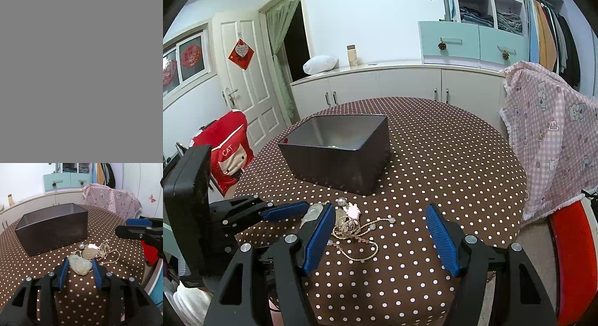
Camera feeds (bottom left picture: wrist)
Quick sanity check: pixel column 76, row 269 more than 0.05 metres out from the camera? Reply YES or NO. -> YES
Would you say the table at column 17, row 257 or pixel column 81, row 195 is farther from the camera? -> pixel column 81, row 195
